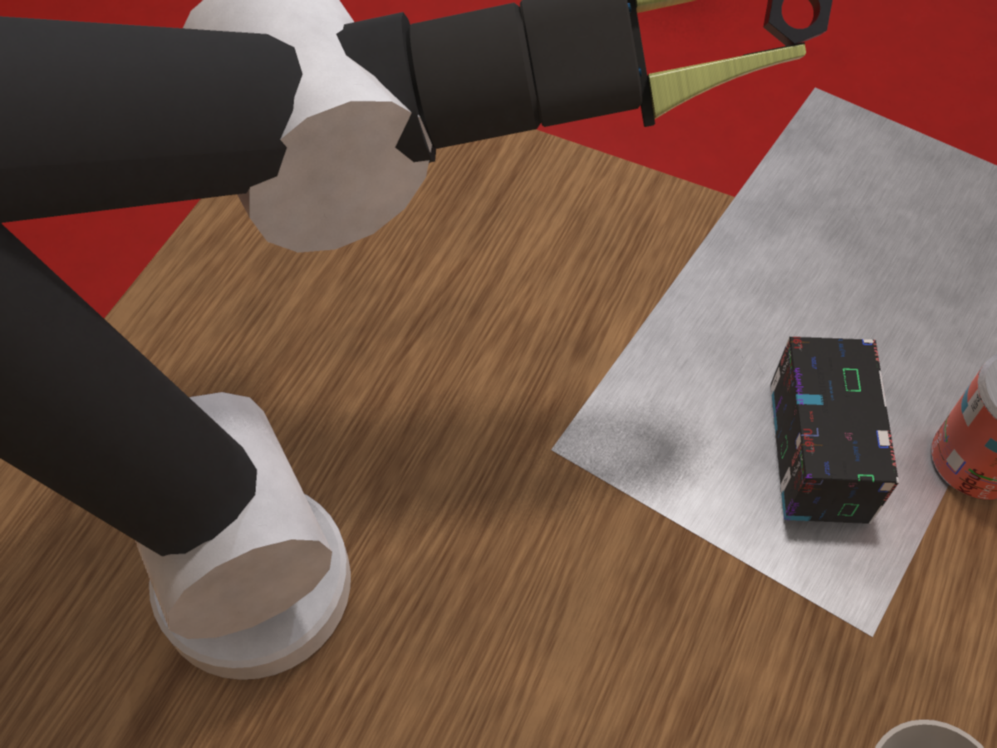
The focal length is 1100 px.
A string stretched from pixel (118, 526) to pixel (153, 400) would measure 3.8 inches.
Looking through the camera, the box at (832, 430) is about 32.0 inches away.
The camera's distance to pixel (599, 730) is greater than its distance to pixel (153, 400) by 8.3 inches.
